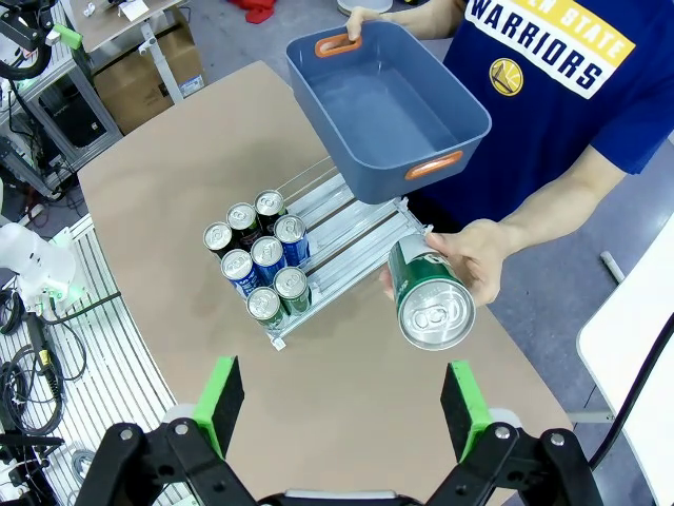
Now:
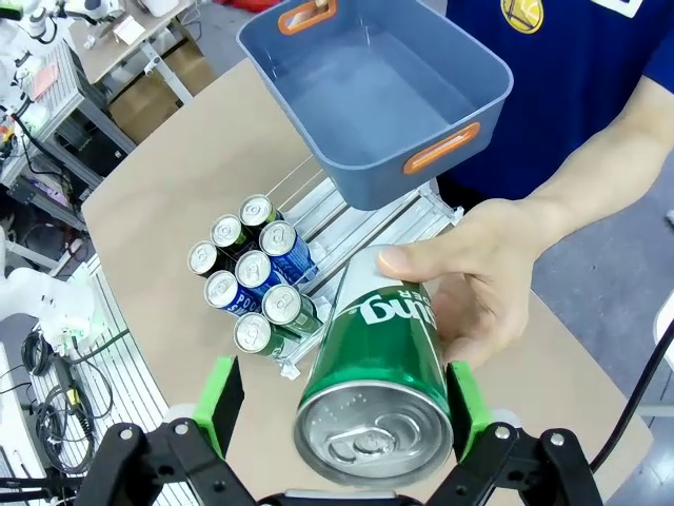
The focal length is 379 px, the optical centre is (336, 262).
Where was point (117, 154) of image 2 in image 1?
[94, 126]
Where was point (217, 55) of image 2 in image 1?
[206, 47]
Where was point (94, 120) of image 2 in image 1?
[80, 88]
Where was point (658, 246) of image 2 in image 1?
[589, 281]
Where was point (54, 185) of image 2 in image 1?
[24, 146]
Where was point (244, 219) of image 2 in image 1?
[259, 209]
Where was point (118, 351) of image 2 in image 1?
[96, 317]
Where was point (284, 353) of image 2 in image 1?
[280, 326]
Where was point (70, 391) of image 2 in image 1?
[42, 352]
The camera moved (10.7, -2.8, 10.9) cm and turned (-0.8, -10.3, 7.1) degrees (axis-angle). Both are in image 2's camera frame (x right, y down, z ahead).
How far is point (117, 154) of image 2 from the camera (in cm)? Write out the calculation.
Same point in image 1: (94, 126)
Lens distortion: too large to triangulate
Estimated depth ≈ 176.1 cm
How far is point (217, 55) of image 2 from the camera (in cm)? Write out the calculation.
Same point in image 1: (206, 47)
Lens distortion: too large to triangulate
Estimated depth ≈ 216.5 cm
